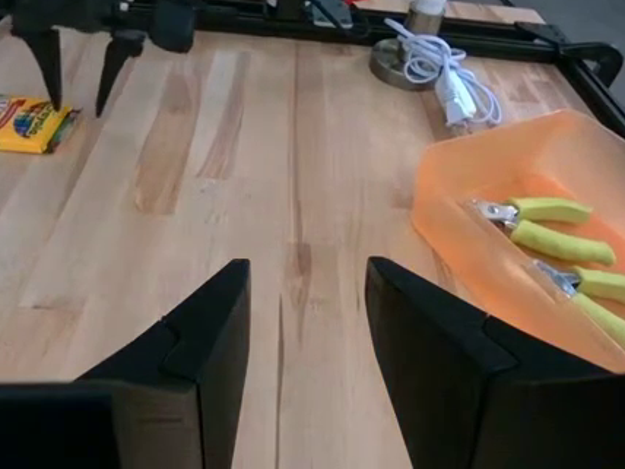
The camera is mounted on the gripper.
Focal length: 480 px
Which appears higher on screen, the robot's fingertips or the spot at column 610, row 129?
The spot at column 610, row 129 is higher in the photo.

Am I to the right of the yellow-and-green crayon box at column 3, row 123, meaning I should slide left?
yes

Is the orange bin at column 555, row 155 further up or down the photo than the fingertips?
The orange bin at column 555, row 155 is further up in the photo.

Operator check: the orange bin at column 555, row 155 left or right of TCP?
Pretty sure it's right.

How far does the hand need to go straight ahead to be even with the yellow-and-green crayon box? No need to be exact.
Approximately 13 in.

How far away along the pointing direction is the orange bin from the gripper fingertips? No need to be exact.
13 in along the approach axis.

